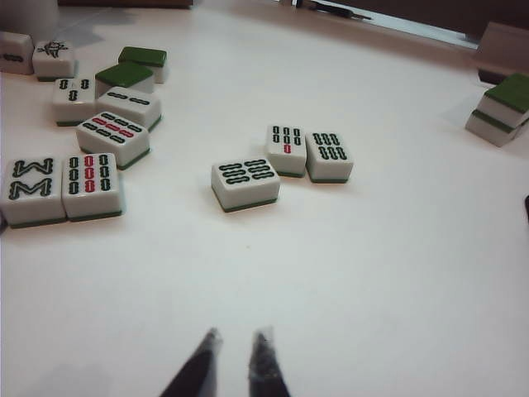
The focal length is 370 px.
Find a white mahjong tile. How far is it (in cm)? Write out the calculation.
Location: (243, 184)
Edges: (213, 189), (278, 176)
Apparent span = √((278 - 213)² + (189 - 176)²) = 66 px
True span ≈ 4.9 cm
Depth = focal length × true span / apparent span = 370 × 4.9 / 66 = 27.5 cm
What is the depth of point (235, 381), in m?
0.190
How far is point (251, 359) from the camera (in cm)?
19.9
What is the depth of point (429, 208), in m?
0.311
